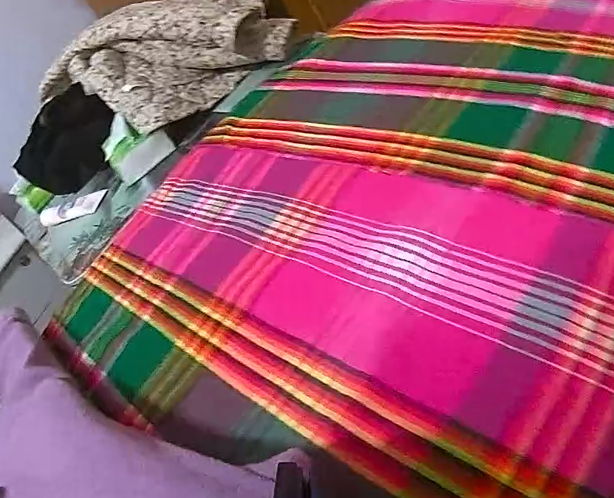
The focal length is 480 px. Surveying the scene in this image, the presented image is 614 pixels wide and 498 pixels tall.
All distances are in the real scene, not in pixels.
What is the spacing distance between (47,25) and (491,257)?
1.533 m

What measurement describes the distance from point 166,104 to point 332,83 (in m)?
0.454

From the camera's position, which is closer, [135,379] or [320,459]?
[320,459]

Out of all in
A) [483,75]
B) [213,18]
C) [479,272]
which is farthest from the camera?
[213,18]

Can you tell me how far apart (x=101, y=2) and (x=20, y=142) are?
487 mm

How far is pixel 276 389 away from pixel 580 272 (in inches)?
4.92

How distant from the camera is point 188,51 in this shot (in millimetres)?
745

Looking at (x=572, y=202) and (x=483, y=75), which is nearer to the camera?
(x=572, y=202)

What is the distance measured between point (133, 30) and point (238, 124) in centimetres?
52.1

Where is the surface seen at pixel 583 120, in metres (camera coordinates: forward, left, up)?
(0.205, -0.136, 0.072)

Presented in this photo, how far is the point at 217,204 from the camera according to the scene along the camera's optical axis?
11.40 inches

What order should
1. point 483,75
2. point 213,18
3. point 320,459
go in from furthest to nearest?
point 213,18
point 483,75
point 320,459

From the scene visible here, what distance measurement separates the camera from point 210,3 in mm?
716

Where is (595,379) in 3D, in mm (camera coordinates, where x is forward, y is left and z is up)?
(127, -92, -37)

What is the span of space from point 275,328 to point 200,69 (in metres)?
0.720

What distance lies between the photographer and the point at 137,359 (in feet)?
0.759

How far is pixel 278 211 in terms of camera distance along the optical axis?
0.840ft

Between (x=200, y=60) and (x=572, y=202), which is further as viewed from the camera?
(x=200, y=60)

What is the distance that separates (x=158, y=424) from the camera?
0.197 meters

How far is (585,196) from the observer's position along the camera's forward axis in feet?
0.573

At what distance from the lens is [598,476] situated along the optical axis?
0.351ft

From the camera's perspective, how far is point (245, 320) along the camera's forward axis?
0.213 meters

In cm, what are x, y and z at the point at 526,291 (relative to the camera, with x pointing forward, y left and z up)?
(15.9, -8.0, -1.2)
